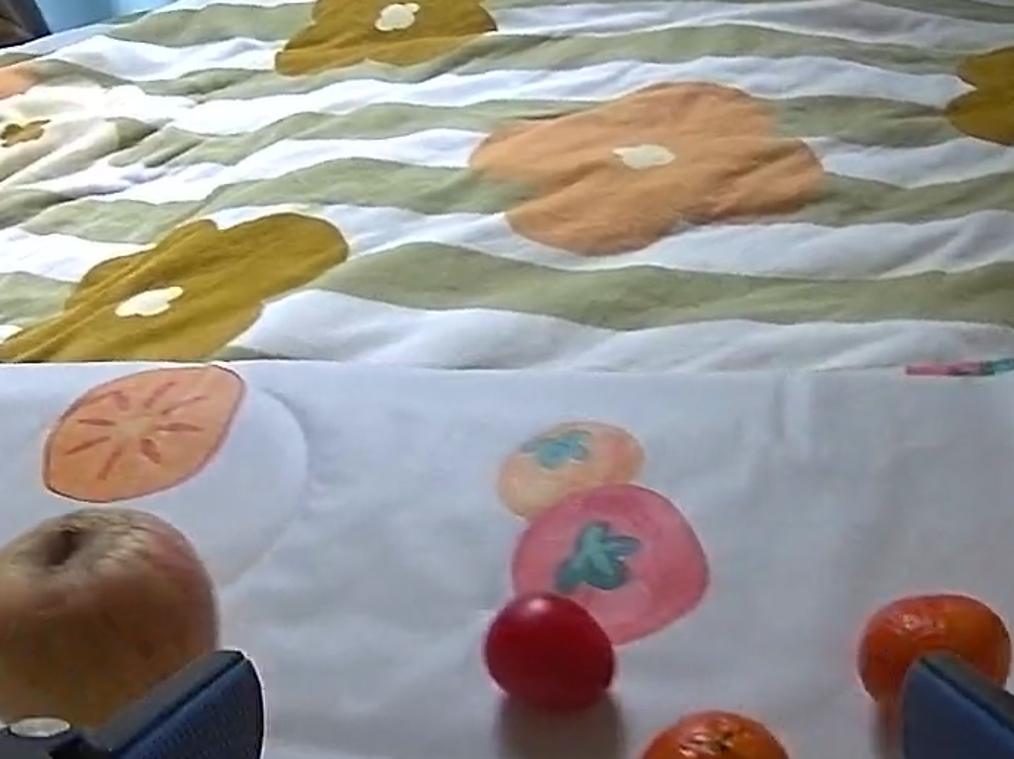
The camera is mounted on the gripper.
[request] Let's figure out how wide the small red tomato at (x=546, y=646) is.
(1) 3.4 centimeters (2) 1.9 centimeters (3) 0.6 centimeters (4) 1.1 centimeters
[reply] (1) 3.4 centimeters
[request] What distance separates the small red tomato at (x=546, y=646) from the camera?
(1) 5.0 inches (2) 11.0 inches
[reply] (2) 11.0 inches
